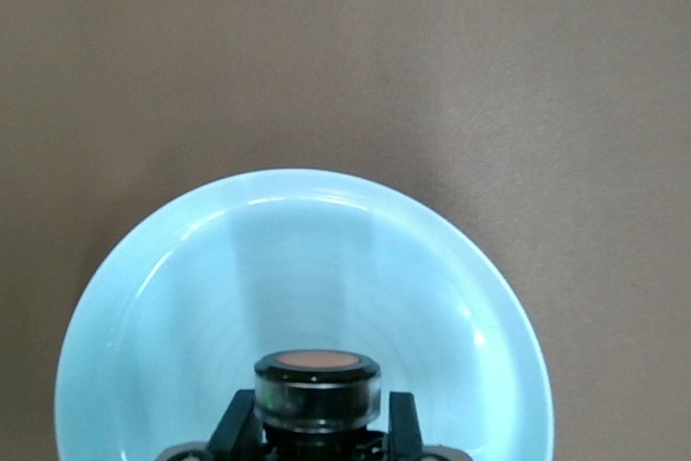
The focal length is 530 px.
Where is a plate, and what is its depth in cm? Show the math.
Pixel: (266, 262)
Edges: (69, 324), (531, 327)
Size in pixels = sqrt((531 - 69)^2 + (327 - 324)^2) = 462 px
Physical size: about 17.0 cm
Depth = focal length * physical size / size in pixels = 530 * 17.0 / 462 = 19.5 cm
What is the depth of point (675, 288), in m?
0.197
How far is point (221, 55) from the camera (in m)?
0.210
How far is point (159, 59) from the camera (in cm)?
21.2
